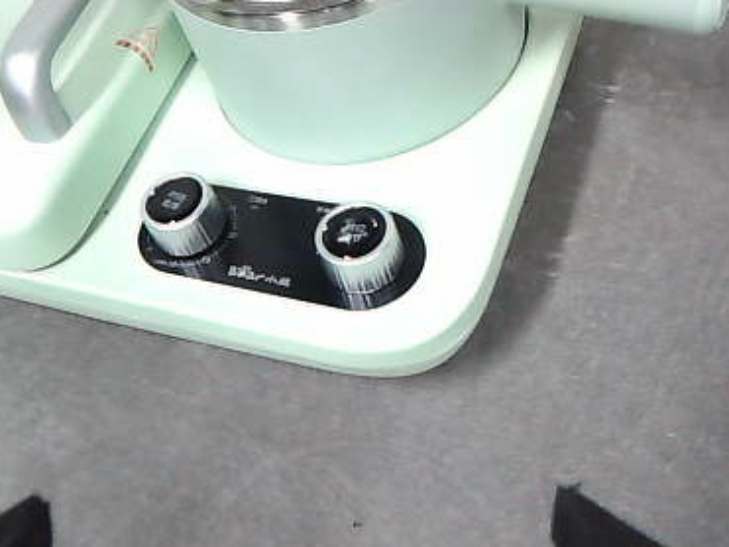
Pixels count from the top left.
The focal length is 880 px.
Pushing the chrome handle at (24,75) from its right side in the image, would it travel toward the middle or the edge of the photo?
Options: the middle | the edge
the edge
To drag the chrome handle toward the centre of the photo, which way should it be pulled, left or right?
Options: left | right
right
